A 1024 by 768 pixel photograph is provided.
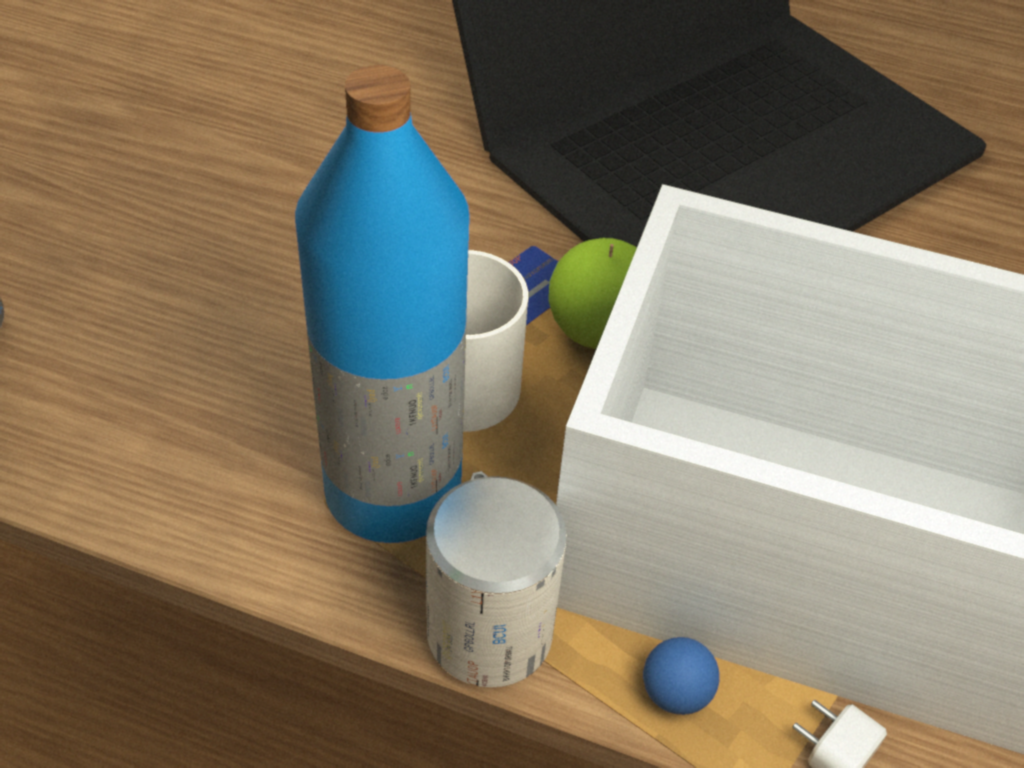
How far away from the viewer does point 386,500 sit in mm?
756

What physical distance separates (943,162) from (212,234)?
1.944 feet

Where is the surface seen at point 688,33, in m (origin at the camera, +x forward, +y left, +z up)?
(1.114, -0.155, 0.307)

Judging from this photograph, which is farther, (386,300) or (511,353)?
(511,353)

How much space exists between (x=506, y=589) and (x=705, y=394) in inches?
10.78

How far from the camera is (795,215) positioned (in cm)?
99.3

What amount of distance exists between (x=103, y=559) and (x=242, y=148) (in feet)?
1.302

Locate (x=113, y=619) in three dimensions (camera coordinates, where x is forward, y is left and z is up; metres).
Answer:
(1.491, 0.468, -0.276)

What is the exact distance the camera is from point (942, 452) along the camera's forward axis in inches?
32.76

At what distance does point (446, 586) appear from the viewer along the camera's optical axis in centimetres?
66.2

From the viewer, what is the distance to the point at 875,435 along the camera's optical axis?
84.1 centimetres

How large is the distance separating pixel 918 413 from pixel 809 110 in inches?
14.47

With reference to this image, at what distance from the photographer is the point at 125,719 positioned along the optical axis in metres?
1.410

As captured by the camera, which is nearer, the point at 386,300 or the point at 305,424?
the point at 386,300

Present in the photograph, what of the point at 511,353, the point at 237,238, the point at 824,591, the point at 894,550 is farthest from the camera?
the point at 237,238

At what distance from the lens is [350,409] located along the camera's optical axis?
69.8 centimetres

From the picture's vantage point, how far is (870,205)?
1.005 meters
